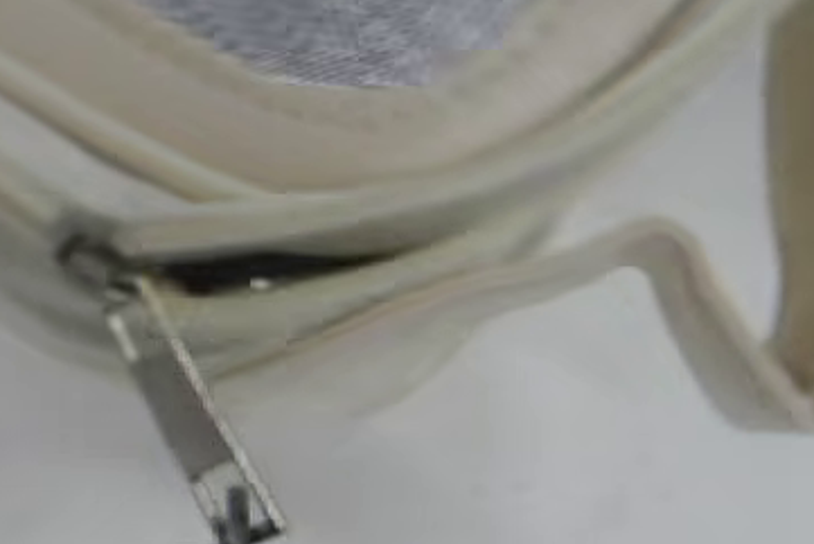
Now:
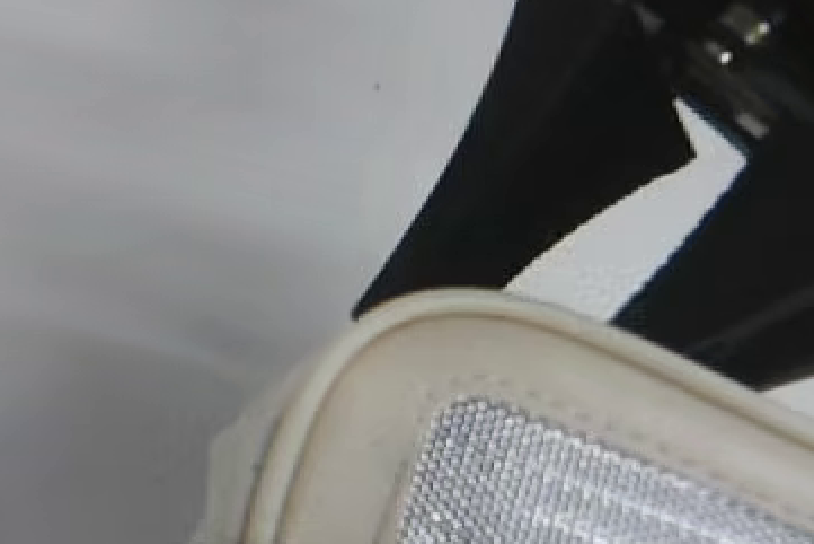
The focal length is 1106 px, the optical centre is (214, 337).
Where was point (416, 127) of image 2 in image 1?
out of view
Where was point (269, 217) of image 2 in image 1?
out of view
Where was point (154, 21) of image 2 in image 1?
out of view
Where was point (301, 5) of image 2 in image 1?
out of view
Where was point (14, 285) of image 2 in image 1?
out of view
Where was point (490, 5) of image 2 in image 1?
out of view
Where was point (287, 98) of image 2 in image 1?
out of view
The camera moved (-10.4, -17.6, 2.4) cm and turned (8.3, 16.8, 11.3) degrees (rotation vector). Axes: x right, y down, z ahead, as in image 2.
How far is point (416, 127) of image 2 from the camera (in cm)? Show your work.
Match in image 1: out of view, so can't triangulate
Estimated depth ≈ 30.8 cm
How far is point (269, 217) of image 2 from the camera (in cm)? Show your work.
Match in image 1: out of view, so can't triangulate
Estimated depth ≈ 28.8 cm
